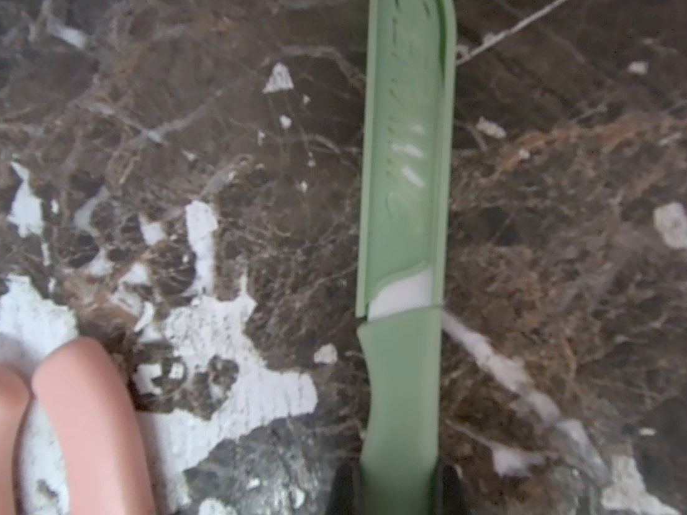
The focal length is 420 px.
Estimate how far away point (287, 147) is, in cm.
10.0
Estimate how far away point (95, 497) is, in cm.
9.8
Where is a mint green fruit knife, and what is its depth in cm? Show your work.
Position in the image: (412, 15)
Endpoints: (360, 256), (444, 260)
Apparent span = √((444 - 360)² + (260 - 256)²) = 84 px
True span ≈ 1.9 cm
Distance from the camera = focal length × true span / apparent span = 420 × 1.9 / 84 = 9.5 cm
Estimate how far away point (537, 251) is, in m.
0.096
